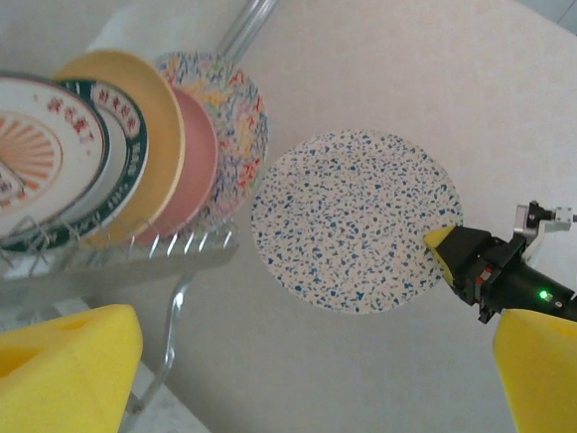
Query: A puck slides from the pink plate at pixel [188, 201] horizontally toward the left border of the image. Will it go over the image's central vertical line?
Result: No.
Query: Which edge of the photo, right or left, is the pink plate at pixel [188, 201] farther from?
Result: Right.
